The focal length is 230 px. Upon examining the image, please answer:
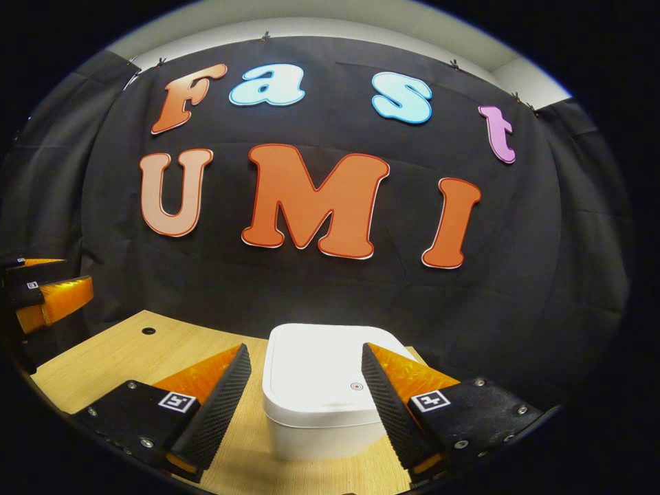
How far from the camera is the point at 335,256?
594 mm

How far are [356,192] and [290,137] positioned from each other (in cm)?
23.3

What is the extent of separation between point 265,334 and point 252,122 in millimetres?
734

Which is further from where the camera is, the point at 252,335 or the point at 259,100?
the point at 252,335

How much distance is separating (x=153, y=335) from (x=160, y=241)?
353mm

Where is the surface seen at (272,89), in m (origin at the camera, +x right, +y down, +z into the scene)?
(-0.142, -0.513, 0.458)

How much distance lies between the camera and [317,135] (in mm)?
504

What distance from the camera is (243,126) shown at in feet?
1.582

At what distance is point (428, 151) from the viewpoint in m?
0.530

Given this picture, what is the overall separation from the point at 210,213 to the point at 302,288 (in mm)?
355

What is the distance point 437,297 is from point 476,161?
51.3 centimetres

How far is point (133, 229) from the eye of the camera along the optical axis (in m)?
0.538

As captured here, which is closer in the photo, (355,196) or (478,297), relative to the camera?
(355,196)

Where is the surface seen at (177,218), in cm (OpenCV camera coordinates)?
(-44.7, -10.3, 54.1)

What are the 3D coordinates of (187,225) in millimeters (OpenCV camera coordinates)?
(-412, -76, 549)

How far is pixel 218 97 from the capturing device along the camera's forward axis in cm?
44.9

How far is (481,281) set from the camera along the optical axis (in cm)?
64.7

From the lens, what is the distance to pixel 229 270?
592mm

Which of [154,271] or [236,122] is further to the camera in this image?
[154,271]

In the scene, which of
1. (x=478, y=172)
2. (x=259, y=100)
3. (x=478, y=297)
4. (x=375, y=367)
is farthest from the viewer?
(x=478, y=297)

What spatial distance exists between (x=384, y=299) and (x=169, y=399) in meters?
0.646

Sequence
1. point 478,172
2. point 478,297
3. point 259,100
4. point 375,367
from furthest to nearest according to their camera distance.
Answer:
1. point 478,297
2. point 478,172
3. point 259,100
4. point 375,367

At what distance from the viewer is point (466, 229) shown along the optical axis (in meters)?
0.595
